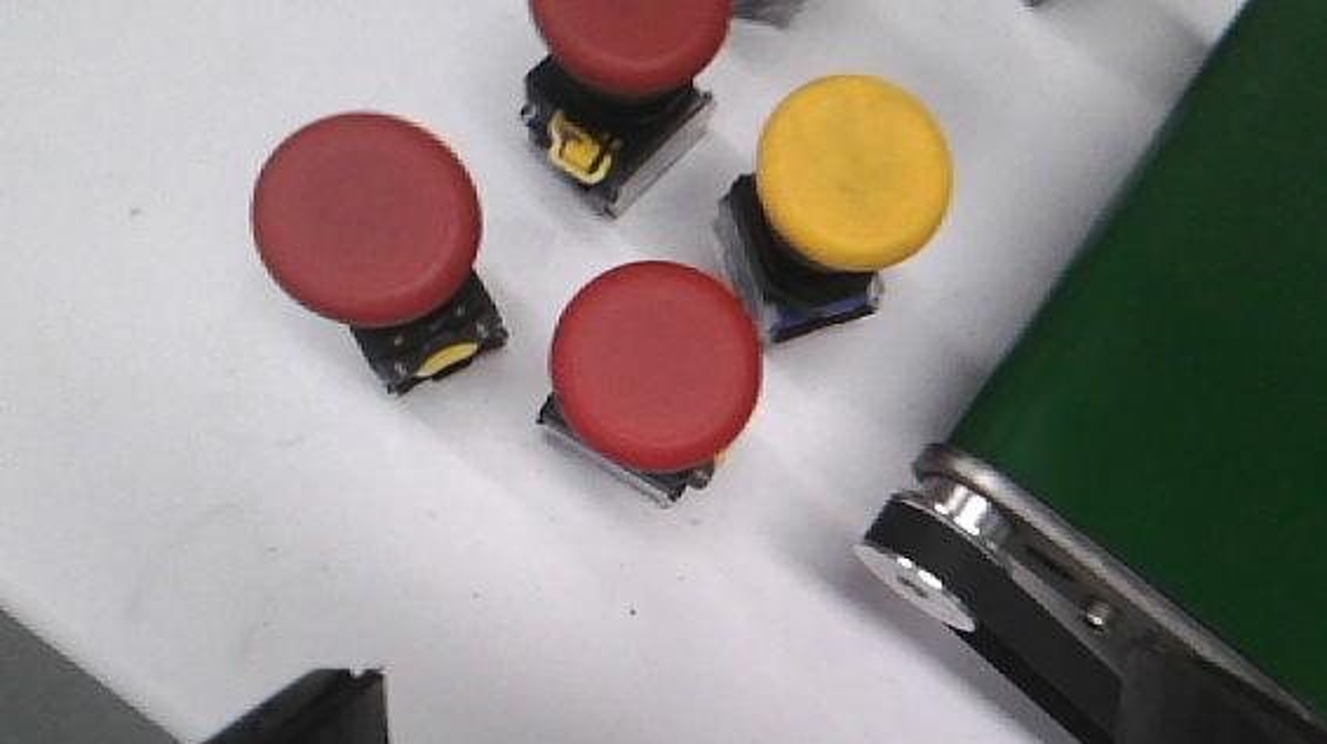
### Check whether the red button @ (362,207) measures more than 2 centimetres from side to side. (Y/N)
Y

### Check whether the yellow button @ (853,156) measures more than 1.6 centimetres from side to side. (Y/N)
Y

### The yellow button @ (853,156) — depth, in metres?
0.220 metres

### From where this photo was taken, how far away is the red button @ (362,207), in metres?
0.201 metres

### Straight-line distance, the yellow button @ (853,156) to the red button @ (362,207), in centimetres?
9.0 centimetres

